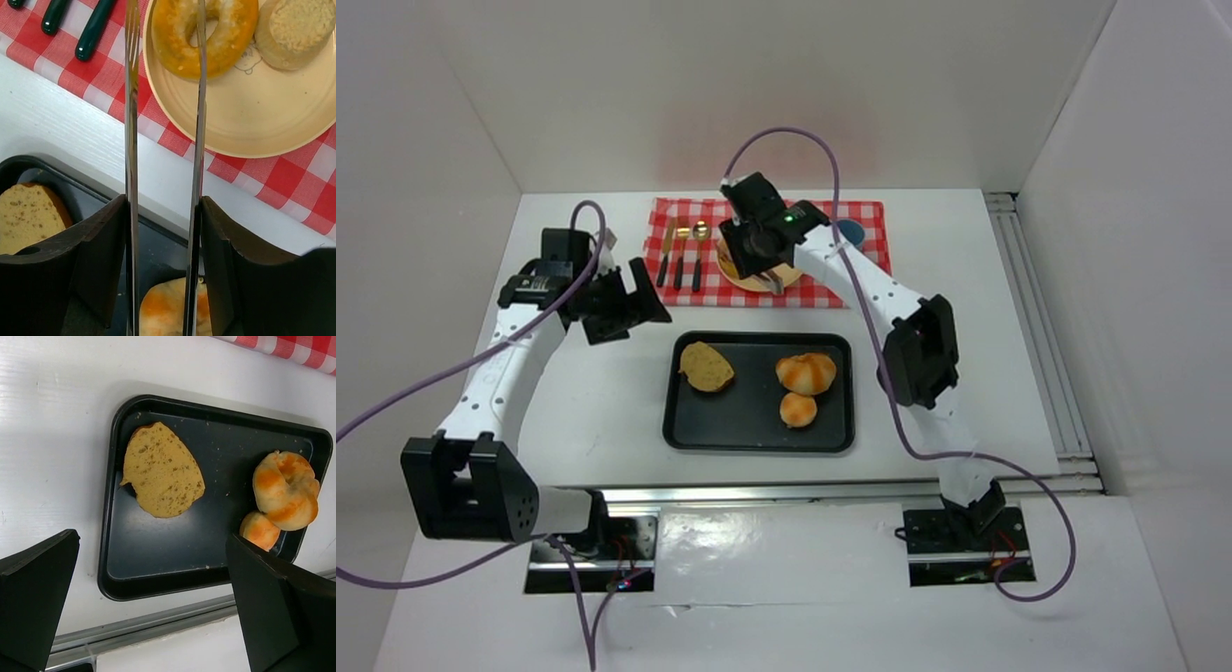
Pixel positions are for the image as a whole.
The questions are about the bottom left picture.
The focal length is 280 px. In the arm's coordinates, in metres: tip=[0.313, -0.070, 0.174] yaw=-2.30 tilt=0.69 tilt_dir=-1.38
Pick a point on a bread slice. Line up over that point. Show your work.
Bread slice: at (162, 470)
Spot straight below the gripper: (87, 474)
Gap right in the picture ~ 0.074 m
Gap up in the picture ~ 0.001 m
Picture right, in the arm's axes = (cos(yaw), sin(yaw)) = (cos(-2.30), sin(-2.30)) = (-0.666, -0.746)
Picture up, in the arm's axes = (-sin(yaw), cos(yaw)) = (0.746, -0.666)
Move = gap right * picture right + gap up * picture up = 0.074 * (-0.666, -0.746) + 0.001 * (0.746, -0.666) = (-0.049, -0.056) m
New position = tip + move = (0.313, -0.070) + (-0.049, -0.056) = (0.264, -0.126) m
Distance to move = sqrt((-0.049)**2 + (-0.056)**2) = 0.074 m
Lined up already (within 0.02 m)? 0.074 >= 0.02, so no
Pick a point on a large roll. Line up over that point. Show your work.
Large roll: at (285, 490)
Spot straight below the gripper: (87, 474)
Gap right in the picture ~ 0.243 m
Gap up in the picture ~ -0.036 m
Picture right, in the arm's axes = (cos(yaw), sin(yaw)) = (cos(-2.30), sin(-2.30)) = (-0.666, -0.746)
Picture up, in the arm's axes = (-sin(yaw), cos(yaw)) = (0.746, -0.666)
Move = gap right * picture right + gap up * picture up = 0.243 * (-0.666, -0.746) + (-0.036) * (0.746, -0.666) = (-0.189, -0.157) m
New position = tip + move = (0.313, -0.070) + (-0.189, -0.157) = (0.124, -0.227) m
Distance to move = sqrt((-0.189)**2 + (-0.157)**2) = 0.246 m
Lined up already (within 0.02 m)? 0.246 >= 0.02, so no
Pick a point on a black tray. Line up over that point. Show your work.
Black tray: at (169, 567)
Spot straight below the gripper: (87, 474)
Gap right in the picture ~ 0.100 m
Gap up in the picture ~ -0.144 m
Picture right, in the arm's axes = (cos(yaw), sin(yaw)) = (cos(-2.30), sin(-2.30)) = (-0.666, -0.746)
Picture up, in the arm's axes = (-sin(yaw), cos(yaw)) = (0.746, -0.666)
Move = gap right * picture right + gap up * picture up = 0.100 * (-0.666, -0.746) + (-0.144) * (0.746, -0.666) = (-0.174, 0.021) m
New position = tip + move = (0.313, -0.070) + (-0.174, 0.021) = (0.139, -0.049) m
Distance to move = sqrt((-0.174)**2 + 0.021**2) = 0.175 m
Lined up already (within 0.02 m)? 0.175 >= 0.02, so no
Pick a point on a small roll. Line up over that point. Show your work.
Small roll: at (260, 530)
Spot straight below the gripper: (87, 474)
Gap right in the picture ~ 0.226 m
Gap up in the picture ~ -0.098 m
Picture right, in the arm's axes = (cos(yaw), sin(yaw)) = (cos(-2.30), sin(-2.30)) = (-0.666, -0.746)
Picture up, in the arm's axes = (-sin(yaw), cos(yaw)) = (0.746, -0.666)
Move = gap right * picture right + gap up * picture up = 0.226 * (-0.666, -0.746) + (-0.098) * (0.746, -0.666) = (-0.224, -0.103) m
New position = tip + move = (0.313, -0.070) + (-0.224, -0.103) = (0.089, -0.173) m
Distance to move = sqrt((-0.224)**2 + (-0.103)**2) = 0.247 m
Lined up already (within 0.02 m)? 0.247 >= 0.02, so no
